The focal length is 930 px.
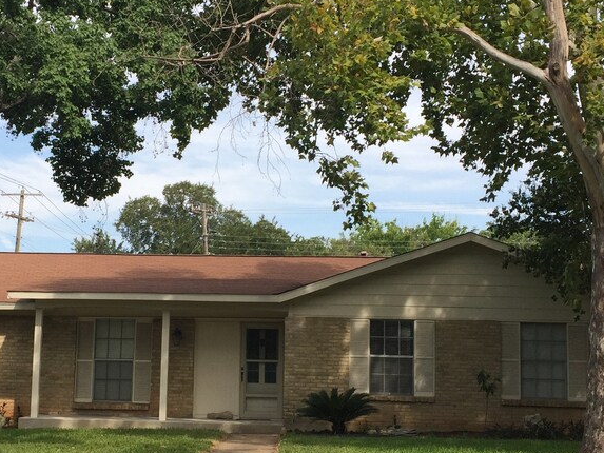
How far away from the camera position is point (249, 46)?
1386cm

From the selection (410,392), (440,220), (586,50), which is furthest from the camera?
(440,220)

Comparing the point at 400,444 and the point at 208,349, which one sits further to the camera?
the point at 208,349

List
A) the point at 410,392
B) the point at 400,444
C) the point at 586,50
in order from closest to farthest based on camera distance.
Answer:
the point at 586,50, the point at 400,444, the point at 410,392

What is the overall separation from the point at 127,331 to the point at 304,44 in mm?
9263

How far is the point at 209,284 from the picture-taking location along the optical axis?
1895 centimetres

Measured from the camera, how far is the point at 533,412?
57.7 ft

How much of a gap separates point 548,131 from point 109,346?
32.2 feet

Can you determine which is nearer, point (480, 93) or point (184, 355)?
point (480, 93)

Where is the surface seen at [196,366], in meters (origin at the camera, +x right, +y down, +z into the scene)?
(-2.17, 2.87, 18.98)

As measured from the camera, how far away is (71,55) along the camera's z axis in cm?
1184

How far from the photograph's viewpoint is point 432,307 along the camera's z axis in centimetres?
1782

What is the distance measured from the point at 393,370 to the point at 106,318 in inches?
233

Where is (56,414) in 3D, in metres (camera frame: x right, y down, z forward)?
(-4.99, 3.83, 18.51)

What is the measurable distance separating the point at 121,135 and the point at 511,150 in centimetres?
592

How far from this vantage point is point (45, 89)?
38.6 feet

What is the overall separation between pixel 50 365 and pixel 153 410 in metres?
2.35

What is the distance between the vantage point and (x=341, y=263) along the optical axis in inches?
864

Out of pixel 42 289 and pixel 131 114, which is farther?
pixel 42 289

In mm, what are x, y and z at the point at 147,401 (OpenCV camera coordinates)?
(-3148, 3568, 18681)

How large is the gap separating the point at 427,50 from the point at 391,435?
7222 mm

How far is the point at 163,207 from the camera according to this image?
221 feet

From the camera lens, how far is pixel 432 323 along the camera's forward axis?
1782cm
